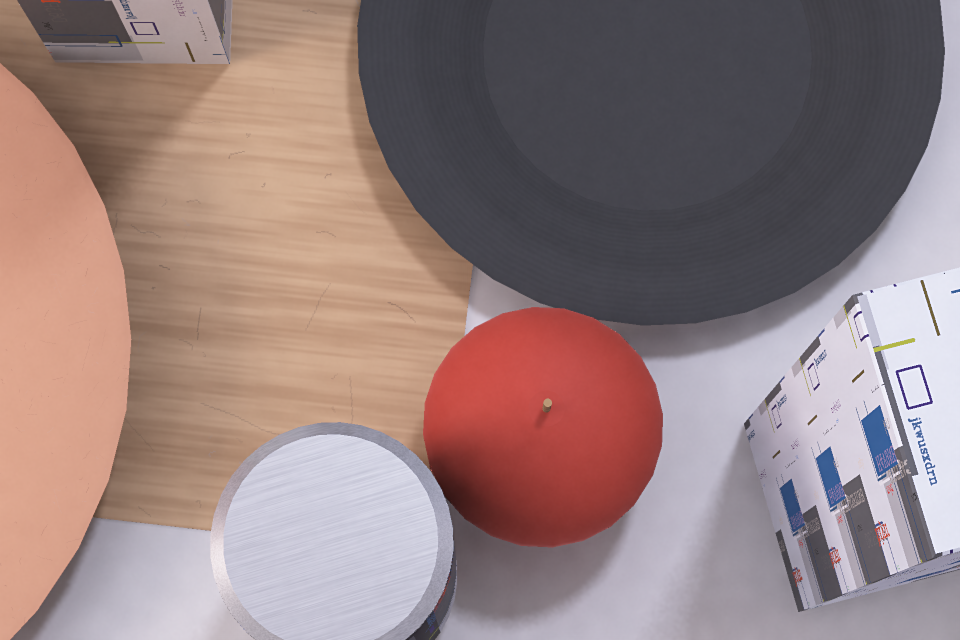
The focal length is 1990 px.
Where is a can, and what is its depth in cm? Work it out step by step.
Position in the image: (334, 539)
Edges: (211, 531), (452, 531)
Size in the image = 452 - 211 = 241 px
Actual size: about 6.5 cm
Depth = focal length * actual size / size in the image = 1990 * 6.5 / 241 = 53.7 cm
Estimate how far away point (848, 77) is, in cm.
68.1
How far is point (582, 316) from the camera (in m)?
0.621
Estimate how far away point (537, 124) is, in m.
0.682
